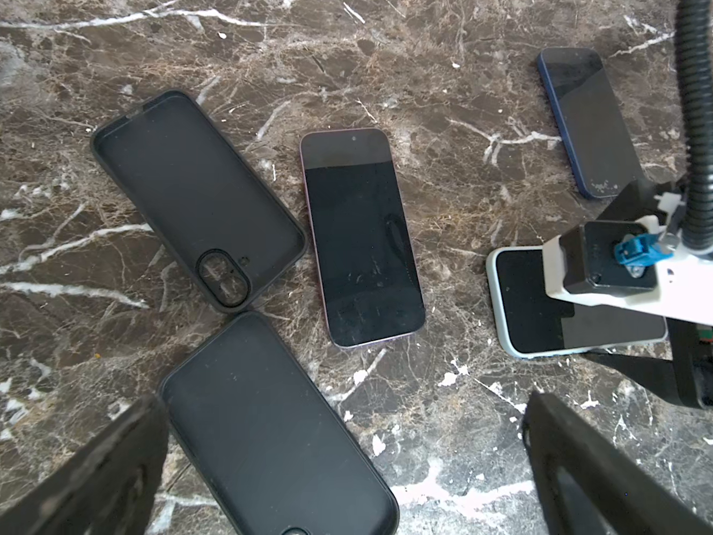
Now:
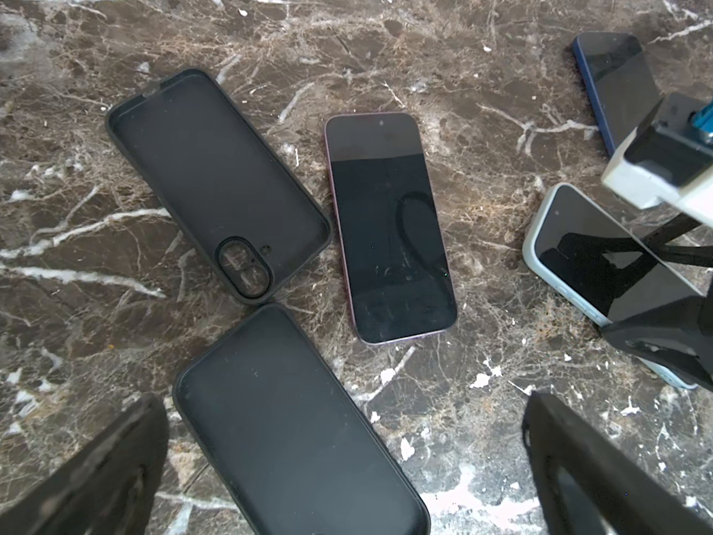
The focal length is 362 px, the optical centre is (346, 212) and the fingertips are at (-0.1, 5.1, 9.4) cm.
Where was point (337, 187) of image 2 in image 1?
[311, 200]
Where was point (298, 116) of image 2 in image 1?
[275, 133]
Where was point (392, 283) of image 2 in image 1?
[364, 289]
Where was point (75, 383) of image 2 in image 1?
[63, 391]
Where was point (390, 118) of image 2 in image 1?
[362, 134]
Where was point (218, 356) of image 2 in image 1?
[199, 362]
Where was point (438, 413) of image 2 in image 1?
[408, 411]
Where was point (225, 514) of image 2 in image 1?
[206, 510]
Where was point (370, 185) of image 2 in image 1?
[344, 197]
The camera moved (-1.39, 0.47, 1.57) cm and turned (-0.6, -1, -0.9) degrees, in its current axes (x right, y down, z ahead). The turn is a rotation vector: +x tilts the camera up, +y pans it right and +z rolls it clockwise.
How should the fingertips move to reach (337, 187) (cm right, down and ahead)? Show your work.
Same point in image 1: (311, 200)
Lens distortion: small
With the camera's turn undone = (311, 200) rotated by (0.6, 1, 0.9) degrees = (318, 196)
Parallax in x = 318 − 337 = -19 px
Pixels from centre = 318 − 346 = -28 px
Depth = (focal length × move right − pixels from centre × move ahead) ÷ parallax = (362 × (-1.39) − (-28) × 1.57) ÷ (-19) = (-503.18 − (-43.96)) ÷ (-19) = -459.22 ÷ (-19) = 24.2 cm
Right of the camera = (x − centre x) × depth ÷ focal length = (337 − 346) × 24.2 ÷ 362 = -0.6 cm
Down from the camera = (y − centre y) × depth ÷ focal length = (187 − 212) × 24.2 ÷ 362 = -1.7 cm
From the fingertips = (right, down, depth) − fingertips = (-0.6, -1.7, 24.2) − (-0.1, 5.1, 9.4) = (-0.5, -6.8, 14.8) cm
Would the fingertips close on that exact spot? no
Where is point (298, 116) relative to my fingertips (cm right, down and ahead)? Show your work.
Same point in image 1: (275, 133)
Lens distortion: small
With the camera's turn undone = (275, 133) rotated by (0.6, 1, 0.9) degrees = (283, 128)
Parallax in x = 283 − 298 = -15 px
Pixels from centre = 283 − 346 = -63 px
Depth = (focal length × move right − pixels from centre × move ahead) ÷ parallax = (362 × (-1.39) − (-63) × 1.57) ÷ (-15) = (-503.18 − (-98.91)) ÷ (-15) = -404.27 ÷ (-15) = 27.0 cm
Right of the camera ≈ -3.6 cm
Down from the camera ≈ -6.7 cm
From the fingertips = (right, down, depth) − fingertips = (-3.6, -6.7, 27.0) − (-0.1, 5.1, 9.4) = (-3.5, -11.8, 17.6) cm
Would the fingertips close on that exact spot? no
